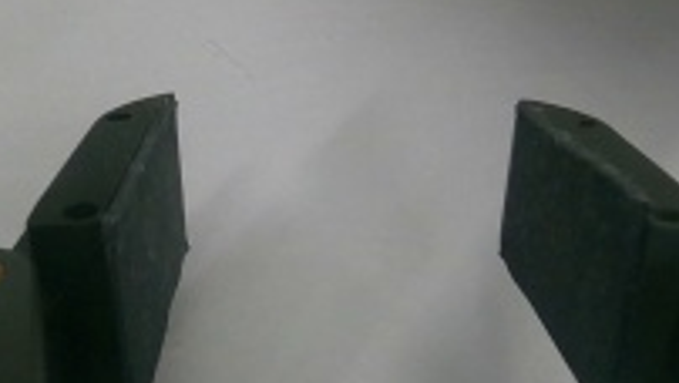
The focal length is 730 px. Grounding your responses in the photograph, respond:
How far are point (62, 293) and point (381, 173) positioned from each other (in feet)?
0.237

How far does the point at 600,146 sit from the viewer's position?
90mm

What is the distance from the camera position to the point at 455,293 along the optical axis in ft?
0.414

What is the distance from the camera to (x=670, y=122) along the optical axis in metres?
0.155

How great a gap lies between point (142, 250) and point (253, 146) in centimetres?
5.1

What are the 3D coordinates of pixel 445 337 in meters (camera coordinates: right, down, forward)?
(0.017, 0.024, 0.122)

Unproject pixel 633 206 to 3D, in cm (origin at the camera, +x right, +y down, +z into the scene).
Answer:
(3.1, 0.2, 7.8)

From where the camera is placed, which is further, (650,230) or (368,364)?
(368,364)

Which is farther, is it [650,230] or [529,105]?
[529,105]

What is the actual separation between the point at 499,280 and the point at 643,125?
0.168ft

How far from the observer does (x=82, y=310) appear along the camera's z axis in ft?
0.241

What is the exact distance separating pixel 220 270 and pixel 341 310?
21 mm

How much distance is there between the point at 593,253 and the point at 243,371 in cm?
5.5

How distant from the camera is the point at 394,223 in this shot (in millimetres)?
130

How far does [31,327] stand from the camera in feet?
0.206

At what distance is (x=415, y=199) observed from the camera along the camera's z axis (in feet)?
0.437

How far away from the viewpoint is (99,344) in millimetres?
74

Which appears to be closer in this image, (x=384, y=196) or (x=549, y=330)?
(x=549, y=330)

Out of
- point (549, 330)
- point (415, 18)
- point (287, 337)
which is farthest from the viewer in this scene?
point (415, 18)

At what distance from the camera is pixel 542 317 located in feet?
0.321

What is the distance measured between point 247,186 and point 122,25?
41mm

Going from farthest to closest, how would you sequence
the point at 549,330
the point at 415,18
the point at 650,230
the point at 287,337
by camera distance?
the point at 415,18 → the point at 287,337 → the point at 549,330 → the point at 650,230

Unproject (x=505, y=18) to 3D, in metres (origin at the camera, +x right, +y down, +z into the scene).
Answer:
(0.036, -0.037, 0.159)
